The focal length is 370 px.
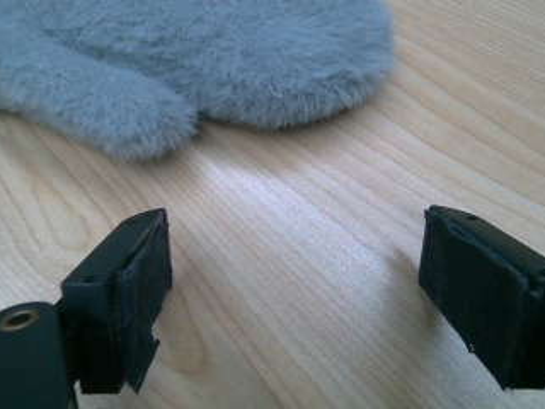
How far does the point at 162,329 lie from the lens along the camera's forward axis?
0.322 ft

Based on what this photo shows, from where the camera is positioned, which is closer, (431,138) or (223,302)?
(223,302)

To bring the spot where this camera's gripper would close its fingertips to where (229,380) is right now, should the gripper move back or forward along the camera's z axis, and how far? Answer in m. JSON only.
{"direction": "back", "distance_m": 0.020}

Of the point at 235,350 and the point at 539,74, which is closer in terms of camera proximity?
the point at 235,350

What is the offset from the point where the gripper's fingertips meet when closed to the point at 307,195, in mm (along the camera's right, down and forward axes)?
(5, -9, 6)

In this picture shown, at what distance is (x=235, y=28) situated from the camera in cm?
12.5

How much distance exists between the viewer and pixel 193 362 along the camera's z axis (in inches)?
3.73

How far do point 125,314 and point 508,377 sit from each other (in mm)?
68

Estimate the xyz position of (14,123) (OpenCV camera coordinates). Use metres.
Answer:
(-0.092, -0.029, 0.129)

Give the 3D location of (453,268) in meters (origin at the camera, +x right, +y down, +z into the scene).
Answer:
(0.038, 0.013, 0.079)

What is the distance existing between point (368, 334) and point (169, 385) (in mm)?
53

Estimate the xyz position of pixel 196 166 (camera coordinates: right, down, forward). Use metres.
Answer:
(-0.025, -0.013, 0.123)

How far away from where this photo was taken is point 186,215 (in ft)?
0.375

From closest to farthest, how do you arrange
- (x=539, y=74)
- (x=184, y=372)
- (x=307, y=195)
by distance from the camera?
(x=184, y=372) → (x=307, y=195) → (x=539, y=74)

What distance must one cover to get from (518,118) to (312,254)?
9.3 cm

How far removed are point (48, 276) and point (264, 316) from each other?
6.3 cm

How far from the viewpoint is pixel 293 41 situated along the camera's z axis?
0.124 meters

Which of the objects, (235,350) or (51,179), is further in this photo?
(51,179)

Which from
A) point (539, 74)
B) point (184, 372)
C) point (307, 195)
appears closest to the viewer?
point (184, 372)

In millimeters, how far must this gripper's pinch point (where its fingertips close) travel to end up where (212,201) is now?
26

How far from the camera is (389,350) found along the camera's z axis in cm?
9.7

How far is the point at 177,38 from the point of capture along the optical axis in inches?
4.74

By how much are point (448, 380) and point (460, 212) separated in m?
0.044

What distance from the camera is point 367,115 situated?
5.29 inches

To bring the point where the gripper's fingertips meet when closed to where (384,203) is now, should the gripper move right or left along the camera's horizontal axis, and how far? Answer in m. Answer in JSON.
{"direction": "right", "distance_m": 0.029}

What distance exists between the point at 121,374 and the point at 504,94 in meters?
0.155

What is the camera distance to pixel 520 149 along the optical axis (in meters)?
0.129
